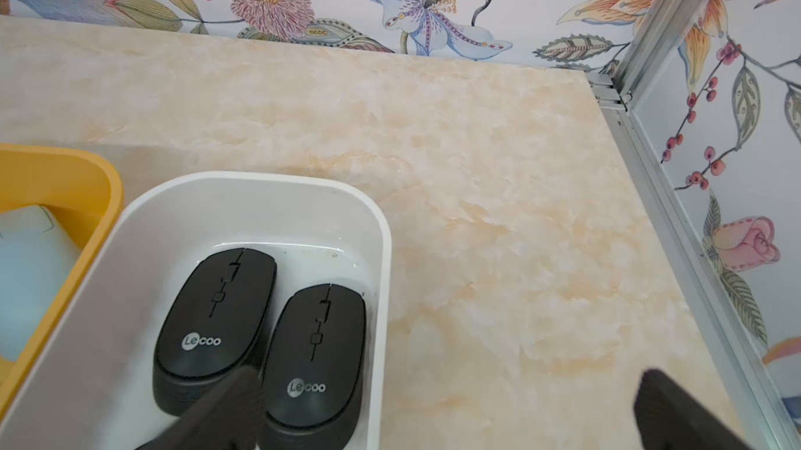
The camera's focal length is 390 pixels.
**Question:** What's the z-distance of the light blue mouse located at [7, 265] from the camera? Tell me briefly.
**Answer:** About 9.0 inches.

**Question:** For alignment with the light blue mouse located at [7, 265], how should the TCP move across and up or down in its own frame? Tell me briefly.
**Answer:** Shift 10.2 inches left and 2.2 inches down.

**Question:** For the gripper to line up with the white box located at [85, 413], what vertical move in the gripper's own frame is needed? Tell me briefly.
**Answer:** Roughly 4.4 inches down.

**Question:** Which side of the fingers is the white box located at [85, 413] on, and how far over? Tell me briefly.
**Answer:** Just about 7.7 inches left.

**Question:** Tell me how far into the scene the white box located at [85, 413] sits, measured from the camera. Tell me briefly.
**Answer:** Roughly 8.3 inches from the viewpoint.

